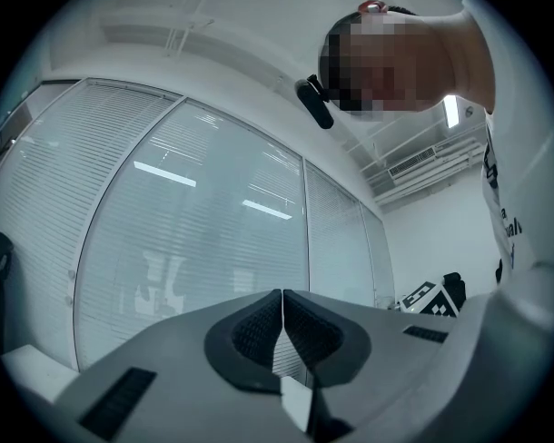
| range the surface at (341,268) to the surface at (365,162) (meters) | 2.32 |
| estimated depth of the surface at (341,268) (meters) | 0.97 |
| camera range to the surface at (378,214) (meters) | 2.09 |
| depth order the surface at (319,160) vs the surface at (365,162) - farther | surface at (365,162) |
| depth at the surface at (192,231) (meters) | 0.50 |
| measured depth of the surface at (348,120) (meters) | 1.58 |
